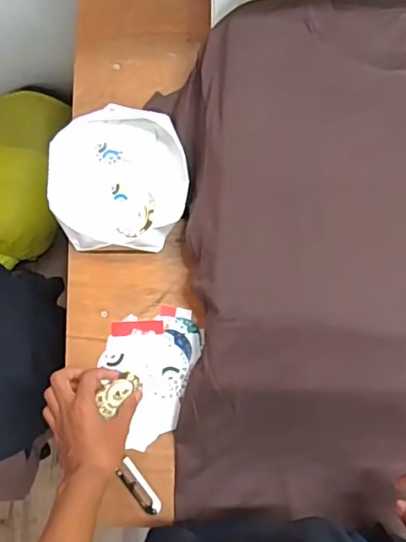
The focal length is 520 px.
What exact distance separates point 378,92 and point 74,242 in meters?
0.408

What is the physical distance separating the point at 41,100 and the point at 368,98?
0.911m

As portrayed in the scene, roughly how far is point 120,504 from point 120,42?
0.637 m

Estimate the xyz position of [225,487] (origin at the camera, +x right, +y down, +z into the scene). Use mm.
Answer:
(29, 278, 654)

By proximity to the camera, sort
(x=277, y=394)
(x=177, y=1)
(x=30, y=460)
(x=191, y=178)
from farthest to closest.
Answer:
(x=30, y=460) > (x=177, y=1) > (x=191, y=178) > (x=277, y=394)

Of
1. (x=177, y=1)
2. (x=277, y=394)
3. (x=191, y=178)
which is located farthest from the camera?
(x=177, y=1)

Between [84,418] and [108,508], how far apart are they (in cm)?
16.8

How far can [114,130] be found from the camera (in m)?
0.714

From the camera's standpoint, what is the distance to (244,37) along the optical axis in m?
0.640

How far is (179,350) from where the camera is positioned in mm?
680

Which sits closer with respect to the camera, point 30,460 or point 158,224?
point 158,224

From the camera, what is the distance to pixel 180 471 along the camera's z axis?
658mm

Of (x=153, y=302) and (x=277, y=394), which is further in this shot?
(x=153, y=302)

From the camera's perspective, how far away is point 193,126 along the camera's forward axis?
2.268 ft

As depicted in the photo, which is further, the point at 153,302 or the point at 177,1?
the point at 177,1

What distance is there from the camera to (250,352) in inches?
23.96

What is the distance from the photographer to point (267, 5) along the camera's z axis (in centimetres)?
64.2

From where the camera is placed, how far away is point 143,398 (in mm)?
672

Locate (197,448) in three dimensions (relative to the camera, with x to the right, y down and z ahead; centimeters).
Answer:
(-0.8, 22.8, 65.4)

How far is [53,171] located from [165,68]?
0.219m

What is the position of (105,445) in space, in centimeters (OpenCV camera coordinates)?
(-11.2, 20.2, 58.3)

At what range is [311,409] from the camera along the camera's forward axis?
635mm

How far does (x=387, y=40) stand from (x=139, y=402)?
0.523 metres
